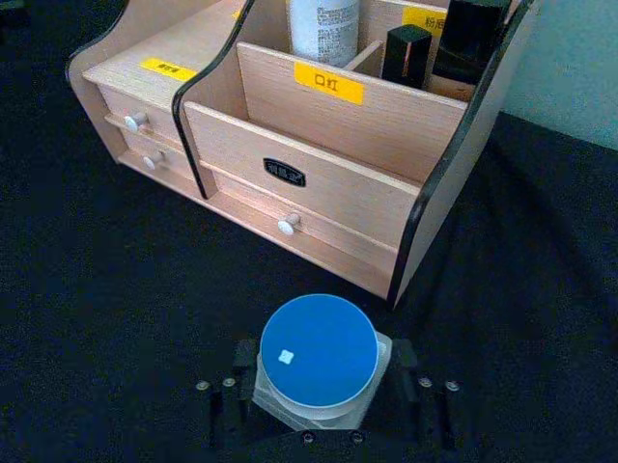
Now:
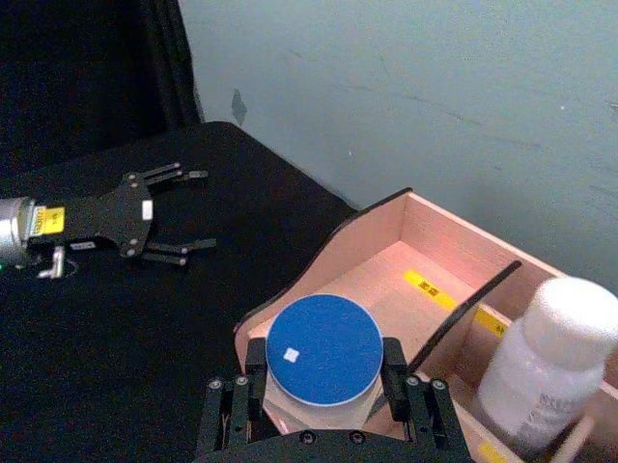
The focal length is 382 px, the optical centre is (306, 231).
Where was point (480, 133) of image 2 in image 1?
out of view
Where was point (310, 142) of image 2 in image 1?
out of view
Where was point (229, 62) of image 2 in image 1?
out of view
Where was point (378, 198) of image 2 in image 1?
out of view
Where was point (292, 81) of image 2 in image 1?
out of view
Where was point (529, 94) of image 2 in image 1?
out of view
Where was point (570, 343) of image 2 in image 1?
out of view
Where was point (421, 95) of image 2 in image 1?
out of view
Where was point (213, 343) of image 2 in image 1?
[72, 141]
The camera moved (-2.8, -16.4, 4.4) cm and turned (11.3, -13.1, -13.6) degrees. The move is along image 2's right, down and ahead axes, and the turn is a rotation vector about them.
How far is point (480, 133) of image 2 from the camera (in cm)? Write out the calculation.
Match in image 1: out of view, so can't triangulate
Estimated depth ≈ 34.7 cm
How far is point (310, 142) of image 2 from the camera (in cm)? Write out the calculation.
Match in image 1: out of view, so can't triangulate
Estimated depth ≈ 59.4 cm
